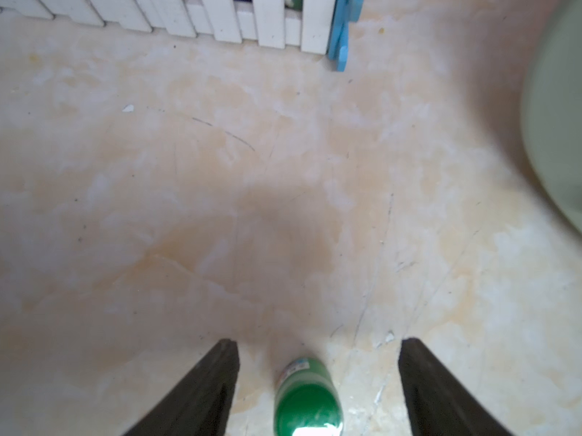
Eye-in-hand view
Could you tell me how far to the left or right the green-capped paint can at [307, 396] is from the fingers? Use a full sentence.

Measured left/right from the fingertips, the green-capped paint can at [307, 396] sits 4 millimetres to the left.

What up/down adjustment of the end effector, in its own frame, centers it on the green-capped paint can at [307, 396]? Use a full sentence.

In the gripper frame, the vertical correction needed to align with the green-capped paint can at [307, 396] is 31 millimetres down.

